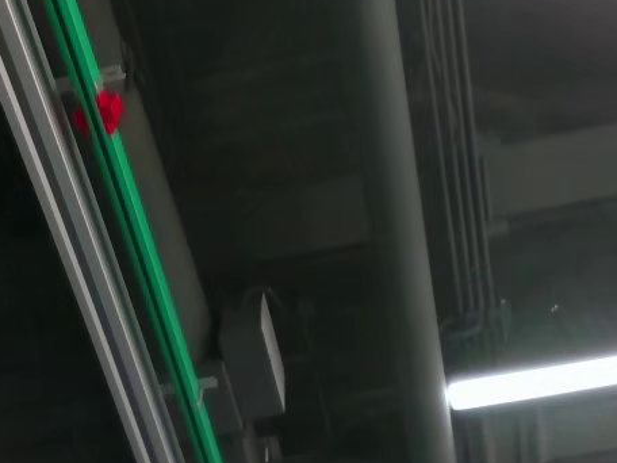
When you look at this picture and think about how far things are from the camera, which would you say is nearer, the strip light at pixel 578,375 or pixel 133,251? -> pixel 133,251
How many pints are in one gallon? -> There are eight pints in one gallon.
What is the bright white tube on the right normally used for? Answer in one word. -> Lighting
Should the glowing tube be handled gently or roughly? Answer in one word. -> Gently
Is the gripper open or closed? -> No gripper is visible
